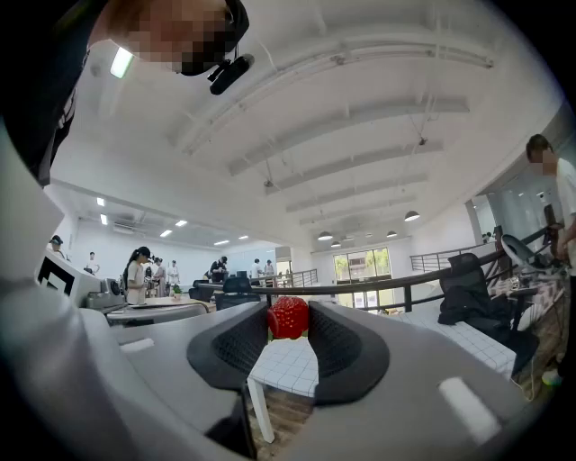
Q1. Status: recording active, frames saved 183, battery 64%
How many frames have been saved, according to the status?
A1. The status says 183 frames have been saved.

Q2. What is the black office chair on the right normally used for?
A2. Sitting on, usually at a desk.

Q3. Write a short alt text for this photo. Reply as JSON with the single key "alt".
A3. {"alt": "Fisheye view of a gripper in a large white room with people, tables and chairs in the background"}

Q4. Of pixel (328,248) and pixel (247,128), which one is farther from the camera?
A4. Pixel (328,248).

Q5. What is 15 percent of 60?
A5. 15 percent of 60 is 9.

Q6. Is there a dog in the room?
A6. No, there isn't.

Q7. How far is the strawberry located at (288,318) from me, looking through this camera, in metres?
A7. 0.10 m.

